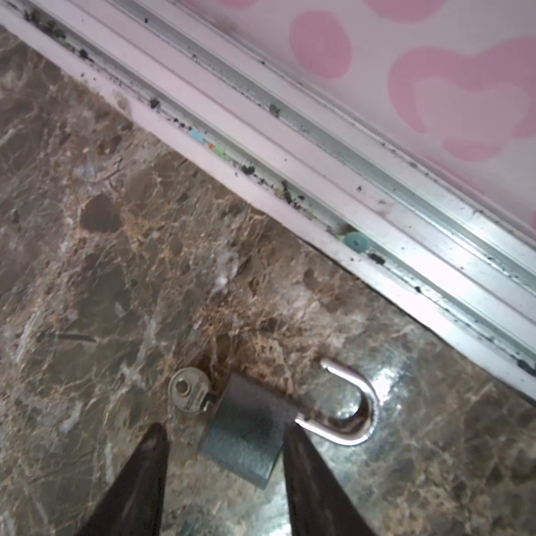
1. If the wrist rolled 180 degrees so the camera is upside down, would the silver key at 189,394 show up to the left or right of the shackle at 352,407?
right
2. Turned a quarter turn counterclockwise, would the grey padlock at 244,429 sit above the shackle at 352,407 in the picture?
no
